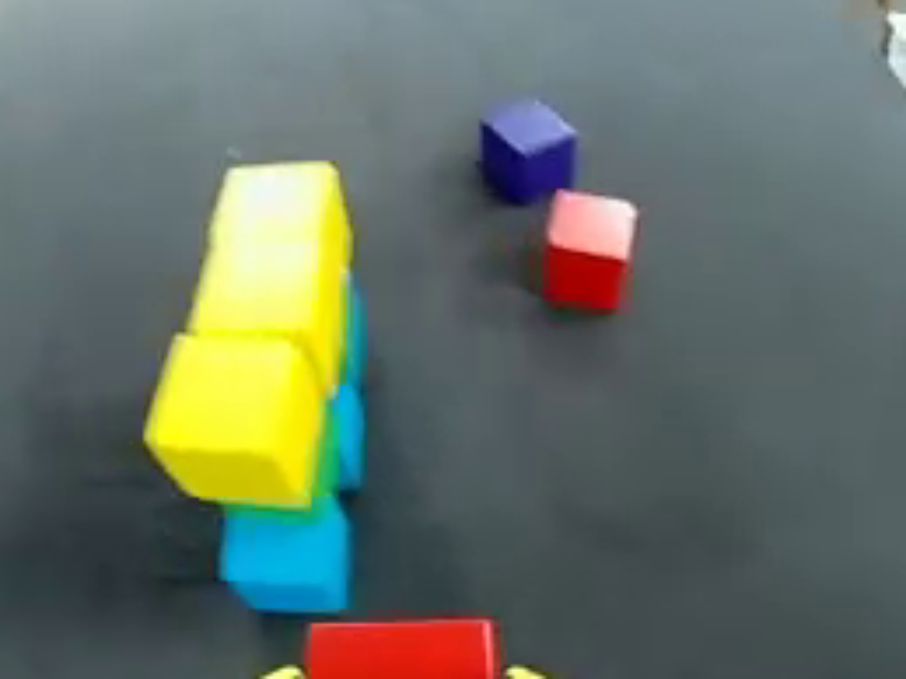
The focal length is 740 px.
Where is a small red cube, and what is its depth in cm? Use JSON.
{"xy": [589, 229], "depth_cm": 26.1}
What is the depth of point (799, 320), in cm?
26.8
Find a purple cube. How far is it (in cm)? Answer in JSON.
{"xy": [526, 138], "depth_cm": 29.1}
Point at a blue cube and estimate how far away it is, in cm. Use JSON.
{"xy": [285, 561], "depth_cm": 20.5}
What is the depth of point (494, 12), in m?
0.408
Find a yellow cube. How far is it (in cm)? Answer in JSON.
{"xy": [239, 411], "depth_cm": 16.0}
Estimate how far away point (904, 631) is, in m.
0.198
